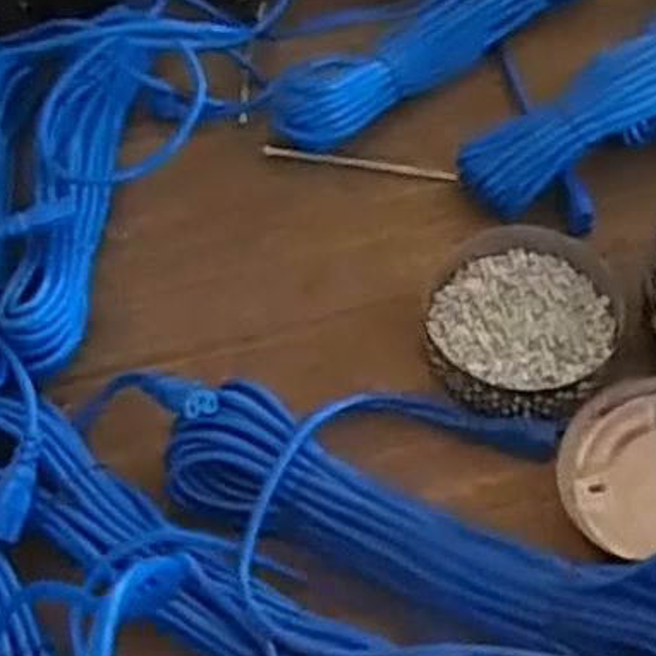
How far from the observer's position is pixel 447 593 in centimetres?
67.9

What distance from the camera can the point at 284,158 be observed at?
0.92m

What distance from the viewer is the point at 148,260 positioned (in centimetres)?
88.7

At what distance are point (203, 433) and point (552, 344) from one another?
0.24 meters

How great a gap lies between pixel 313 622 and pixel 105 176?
15.77 inches

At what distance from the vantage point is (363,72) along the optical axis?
2.995 ft

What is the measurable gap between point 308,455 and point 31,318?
22.1cm

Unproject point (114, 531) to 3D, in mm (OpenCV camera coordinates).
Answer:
(-128, 122, 710)

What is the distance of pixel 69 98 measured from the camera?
0.91 metres

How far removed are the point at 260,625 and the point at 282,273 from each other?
290mm

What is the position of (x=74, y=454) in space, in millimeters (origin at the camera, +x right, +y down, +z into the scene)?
(-157, 78, 736)

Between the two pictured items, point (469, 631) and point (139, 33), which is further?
point (139, 33)

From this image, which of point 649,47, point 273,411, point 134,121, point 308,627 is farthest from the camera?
point 134,121

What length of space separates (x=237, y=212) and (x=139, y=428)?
21.9 cm

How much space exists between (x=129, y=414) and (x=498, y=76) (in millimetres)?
435

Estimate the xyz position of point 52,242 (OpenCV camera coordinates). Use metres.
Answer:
(-0.193, -0.060, 0.826)

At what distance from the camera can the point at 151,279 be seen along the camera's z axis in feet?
2.87

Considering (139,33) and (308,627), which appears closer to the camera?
(308,627)

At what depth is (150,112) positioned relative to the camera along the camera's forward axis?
37.77 inches

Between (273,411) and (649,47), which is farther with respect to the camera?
(649,47)

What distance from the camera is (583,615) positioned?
65.0cm

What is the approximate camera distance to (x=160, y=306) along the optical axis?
0.86 metres

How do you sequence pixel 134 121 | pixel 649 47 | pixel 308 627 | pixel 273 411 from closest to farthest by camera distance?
pixel 308 627, pixel 273 411, pixel 649 47, pixel 134 121
